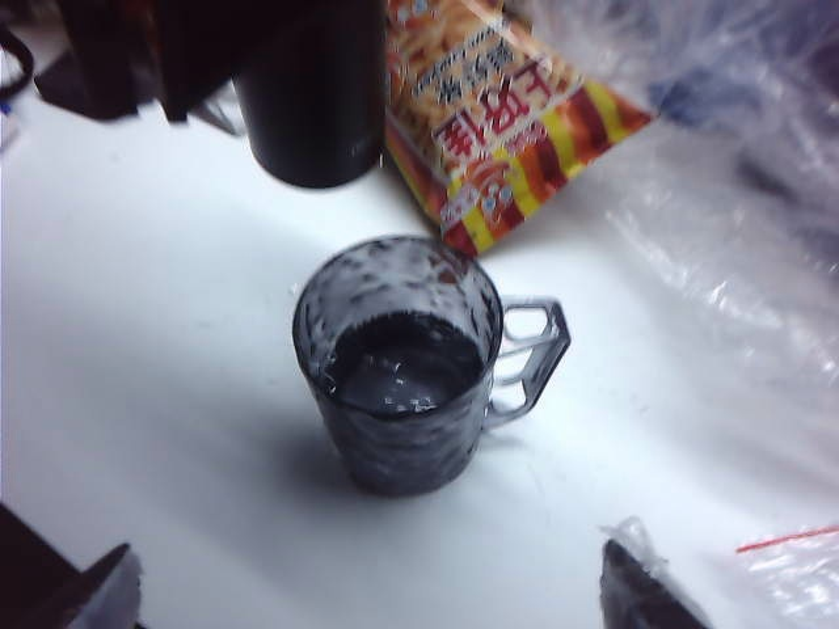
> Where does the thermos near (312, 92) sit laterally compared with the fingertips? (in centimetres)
3.6 centimetres to the left
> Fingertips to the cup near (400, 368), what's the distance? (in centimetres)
20.3 centimetres
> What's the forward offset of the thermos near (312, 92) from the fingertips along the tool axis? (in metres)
0.165 metres
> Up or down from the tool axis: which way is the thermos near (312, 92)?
up
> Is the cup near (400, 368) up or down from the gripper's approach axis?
down
